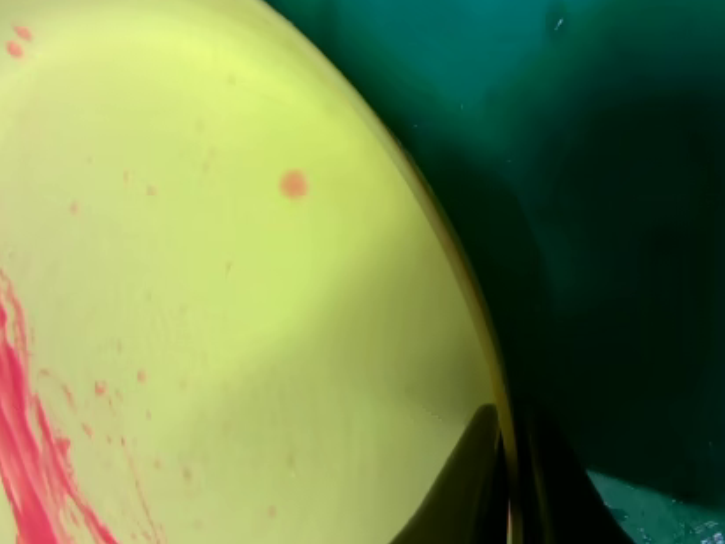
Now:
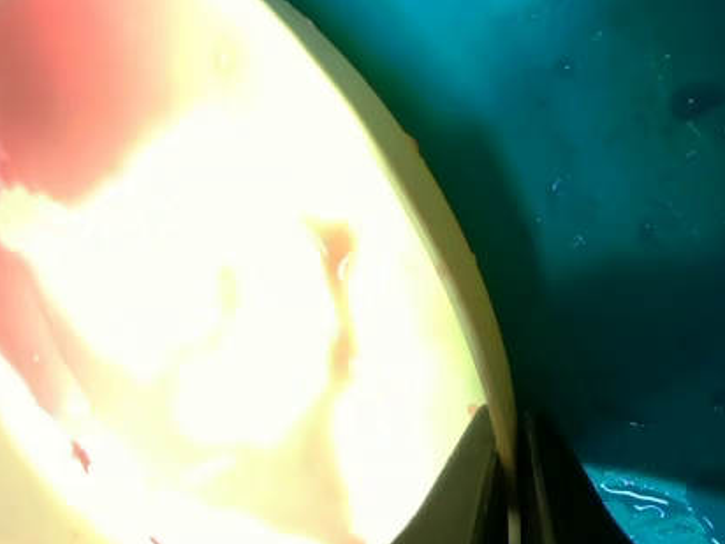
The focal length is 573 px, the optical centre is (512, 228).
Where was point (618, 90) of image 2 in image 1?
[603, 220]
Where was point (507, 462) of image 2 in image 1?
on the gripper
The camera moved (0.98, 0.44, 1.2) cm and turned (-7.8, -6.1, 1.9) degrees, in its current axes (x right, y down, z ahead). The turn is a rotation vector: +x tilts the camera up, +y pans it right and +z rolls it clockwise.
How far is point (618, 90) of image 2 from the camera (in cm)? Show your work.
Match in image 1: (603, 220)
Lens distortion: small
Corrected for the turn = (603, 220) rotated by (7.8, 6.1, -1.9) degrees = (667, 136)
Parallax in x = 667 − 618 = 49 px
Pixels from centre = 667 − 512 = 155 px
Depth = (focal length × move right − pixels from centre × move ahead) ÷ parallax = (573 × 0.98 − 155 × 1.2) ÷ 49 = (561.54 − 186) ÷ 49 = 375.54 ÷ 49 = 7.7 cm
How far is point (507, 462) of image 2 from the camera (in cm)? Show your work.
Match in image 1: it moves with the camera, so can't triangulate
Depth ≈ 8.2 cm
